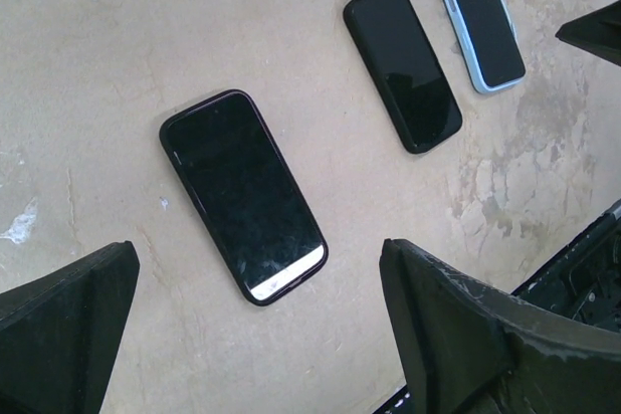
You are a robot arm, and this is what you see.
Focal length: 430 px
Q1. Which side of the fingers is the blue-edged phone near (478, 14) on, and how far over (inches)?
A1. Close to 8.2in right.

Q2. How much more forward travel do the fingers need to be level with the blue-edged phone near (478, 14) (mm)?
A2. 338mm more.

